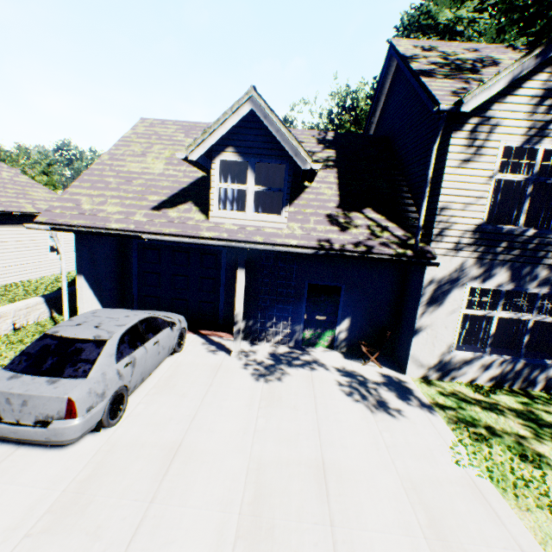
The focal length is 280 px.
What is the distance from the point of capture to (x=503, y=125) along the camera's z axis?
21.6ft

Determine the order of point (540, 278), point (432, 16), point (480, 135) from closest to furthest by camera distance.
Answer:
point (480, 135) → point (540, 278) → point (432, 16)

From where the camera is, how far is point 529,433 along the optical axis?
596 cm

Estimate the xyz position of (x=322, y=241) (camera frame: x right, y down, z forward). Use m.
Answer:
(1.21, -0.92, 7.23)

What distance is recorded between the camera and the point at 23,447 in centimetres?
452

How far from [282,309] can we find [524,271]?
6.58m

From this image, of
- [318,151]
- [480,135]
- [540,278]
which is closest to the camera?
[480,135]

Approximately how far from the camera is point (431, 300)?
7.45 meters

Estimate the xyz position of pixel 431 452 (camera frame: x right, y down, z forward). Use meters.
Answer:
(2.92, 3.30, 5.17)

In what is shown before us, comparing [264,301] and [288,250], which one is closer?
[288,250]

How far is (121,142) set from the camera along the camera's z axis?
10375 millimetres

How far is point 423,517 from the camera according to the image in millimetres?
3965

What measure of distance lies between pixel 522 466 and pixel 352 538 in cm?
380

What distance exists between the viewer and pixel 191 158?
6820 mm

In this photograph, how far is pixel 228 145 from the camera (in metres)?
7.21

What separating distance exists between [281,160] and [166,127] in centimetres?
700

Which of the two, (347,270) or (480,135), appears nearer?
(480,135)

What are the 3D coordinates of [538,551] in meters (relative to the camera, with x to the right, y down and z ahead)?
(3.47, 3.64, 3.65)

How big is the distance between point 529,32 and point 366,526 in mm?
44279

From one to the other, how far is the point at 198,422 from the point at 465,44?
51.2 feet

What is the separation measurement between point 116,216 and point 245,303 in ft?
14.7

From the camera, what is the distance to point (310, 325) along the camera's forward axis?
912 centimetres

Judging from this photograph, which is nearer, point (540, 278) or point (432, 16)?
point (540, 278)
